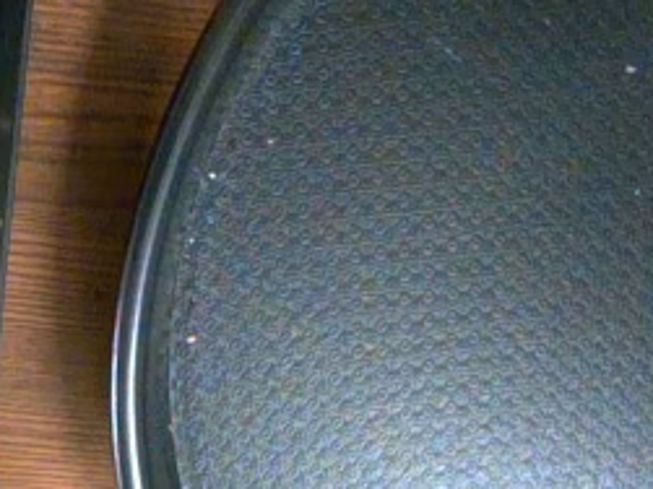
I'm wondering how far the point at 438,107 is from the point at 120,133. (Unit: cm) Round it. Number only. -> 8
Would you say the point at 344,336 lies more than 10 cm from where the camera is? -> yes
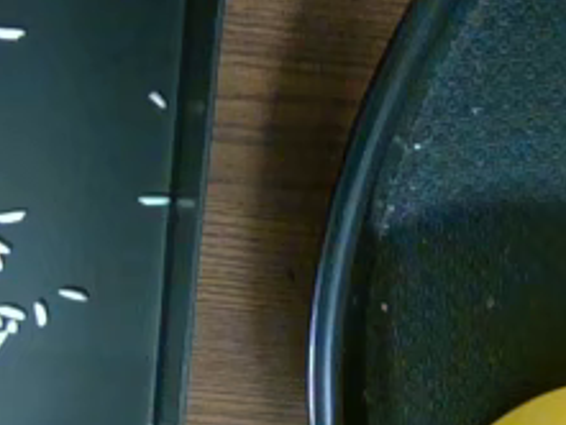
I'm wondering how far the point at 549,42 is from the point at 49,362. (Unit: cm) Round it. Number only. -> 15
Would you say the point at 49,362 lies more than 53 cm from where the camera is? -> no
